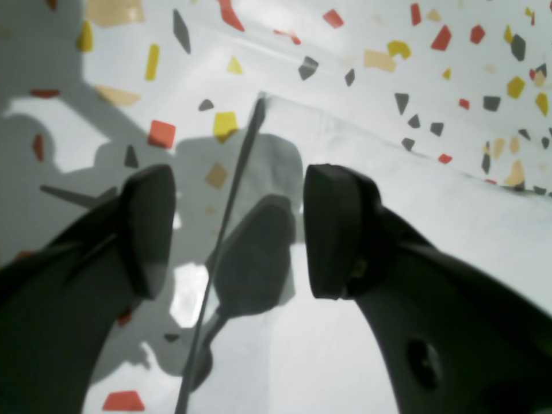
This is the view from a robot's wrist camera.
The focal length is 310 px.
- Tell me the distance between the camera and the surface at column 264, row 295.
(A) 28.8 centimeters
(B) 13.5 centimeters
(C) 61.4 centimeters
- B
- Can you tell how far the surface at column 42, row 129 is from the camera?
(A) 32.6 centimeters
(B) 14.8 centimeters
(C) 22.0 centimeters
(D) 10.0 centimeters
- D
- Could you estimate how far the surface at column 160, row 33 is from the camera?
(A) 11.4 centimeters
(B) 20.3 centimeters
(C) 35.9 centimeters
(D) 6.5 centimeters
- A
- distance the surface at column 209, row 379 and the surface at column 264, row 295
(A) 4.1 centimeters
(B) 2.0 centimeters
(C) 17.1 centimeters
(D) 8.4 centimeters
- A
